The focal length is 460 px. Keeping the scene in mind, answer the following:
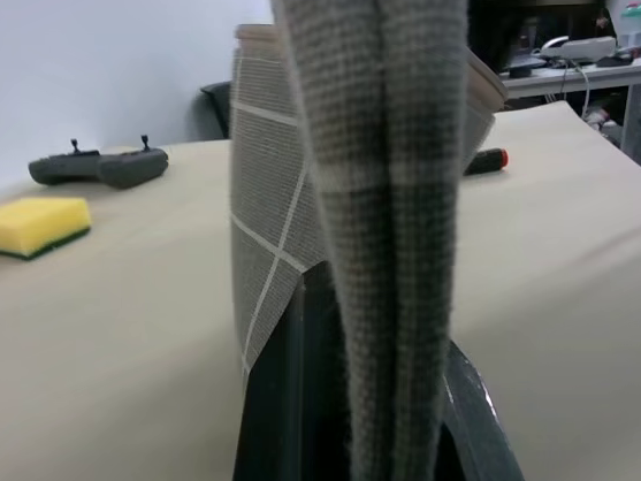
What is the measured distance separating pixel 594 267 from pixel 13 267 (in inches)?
16.79

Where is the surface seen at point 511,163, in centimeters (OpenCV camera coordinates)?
(18.4, -7.4, 44.1)

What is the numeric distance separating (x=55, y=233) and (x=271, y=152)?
0.347 m

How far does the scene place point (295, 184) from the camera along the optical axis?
116 millimetres

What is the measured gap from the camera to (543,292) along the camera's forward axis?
0.230 meters

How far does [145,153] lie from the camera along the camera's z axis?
587 mm

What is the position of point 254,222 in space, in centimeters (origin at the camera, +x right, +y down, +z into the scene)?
(-1.9, -0.5, 13.2)

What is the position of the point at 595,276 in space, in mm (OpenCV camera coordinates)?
(143, 19, 236)

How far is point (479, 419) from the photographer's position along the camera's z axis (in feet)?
0.207

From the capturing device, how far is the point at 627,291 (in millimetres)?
219

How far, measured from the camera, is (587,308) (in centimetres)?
21.1

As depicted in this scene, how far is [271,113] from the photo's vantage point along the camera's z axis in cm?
12.5

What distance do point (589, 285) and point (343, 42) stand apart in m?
0.225

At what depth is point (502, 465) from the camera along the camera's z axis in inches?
2.34

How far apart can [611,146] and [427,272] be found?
481 mm

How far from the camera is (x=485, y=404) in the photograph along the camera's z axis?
0.065m
